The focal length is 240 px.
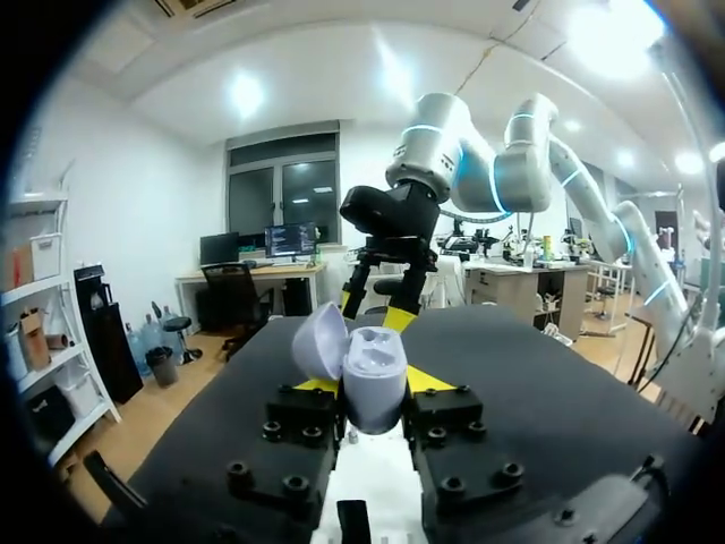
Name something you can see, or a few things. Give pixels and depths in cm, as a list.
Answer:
- open earbud case [369, 359]: 8.9 cm

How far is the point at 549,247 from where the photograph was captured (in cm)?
150.4

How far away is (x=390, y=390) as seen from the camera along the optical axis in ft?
0.276

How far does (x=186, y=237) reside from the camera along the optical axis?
2.100 m

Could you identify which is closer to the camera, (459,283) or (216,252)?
(459,283)

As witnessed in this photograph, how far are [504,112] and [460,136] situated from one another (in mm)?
2937

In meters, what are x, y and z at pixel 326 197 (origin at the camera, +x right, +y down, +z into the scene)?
(-0.581, -0.994, 2.832)

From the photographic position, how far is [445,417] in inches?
2.78

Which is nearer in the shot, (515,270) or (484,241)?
(515,270)

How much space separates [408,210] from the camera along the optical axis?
0.265m

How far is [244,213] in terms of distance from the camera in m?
2.833

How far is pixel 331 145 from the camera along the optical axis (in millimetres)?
2709

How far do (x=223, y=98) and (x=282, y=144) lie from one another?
1245 millimetres

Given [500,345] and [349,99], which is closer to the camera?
[500,345]

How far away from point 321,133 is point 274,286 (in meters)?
1.995

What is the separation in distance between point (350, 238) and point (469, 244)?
58.50 inches

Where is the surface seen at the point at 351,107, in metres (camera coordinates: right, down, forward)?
(-0.244, -1.926, 2.195)

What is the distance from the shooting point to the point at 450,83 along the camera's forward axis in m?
1.679
